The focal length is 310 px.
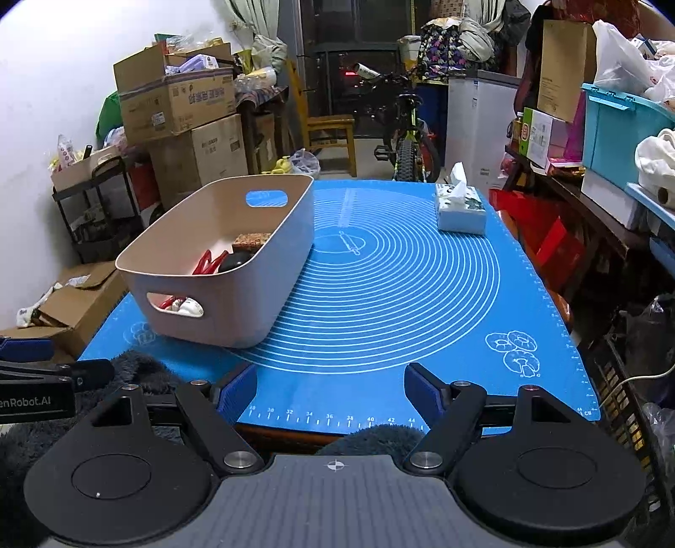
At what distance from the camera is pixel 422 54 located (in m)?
1.627

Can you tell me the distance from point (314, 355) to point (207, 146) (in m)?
1.063

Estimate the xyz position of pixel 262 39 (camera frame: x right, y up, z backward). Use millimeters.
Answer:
(-466, 1620, -1460)

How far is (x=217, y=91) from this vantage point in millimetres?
1016

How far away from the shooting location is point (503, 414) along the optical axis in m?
0.082

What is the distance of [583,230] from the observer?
819mm

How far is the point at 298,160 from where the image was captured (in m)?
1.913

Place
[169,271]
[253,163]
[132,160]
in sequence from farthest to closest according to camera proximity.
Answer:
[253,163] → [132,160] → [169,271]

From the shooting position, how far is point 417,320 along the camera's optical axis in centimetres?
37.1

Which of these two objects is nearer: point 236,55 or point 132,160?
point 132,160

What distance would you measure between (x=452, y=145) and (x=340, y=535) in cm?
211.1

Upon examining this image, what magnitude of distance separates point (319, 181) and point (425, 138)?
1046 mm

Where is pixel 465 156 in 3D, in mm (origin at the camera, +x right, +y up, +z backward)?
(721, 783, -1537)

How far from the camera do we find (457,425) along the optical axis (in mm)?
71

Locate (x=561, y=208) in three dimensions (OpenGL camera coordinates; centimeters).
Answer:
(85.4, 33.5, -94.1)

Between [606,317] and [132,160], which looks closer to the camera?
[606,317]

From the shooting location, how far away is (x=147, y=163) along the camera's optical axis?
1042 millimetres

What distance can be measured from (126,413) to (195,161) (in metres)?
1.170

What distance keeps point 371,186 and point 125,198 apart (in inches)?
38.86

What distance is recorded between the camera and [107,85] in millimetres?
977

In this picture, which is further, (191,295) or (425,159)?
(425,159)

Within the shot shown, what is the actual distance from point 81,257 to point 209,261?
1.051 metres

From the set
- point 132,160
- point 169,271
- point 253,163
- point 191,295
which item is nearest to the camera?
point 191,295
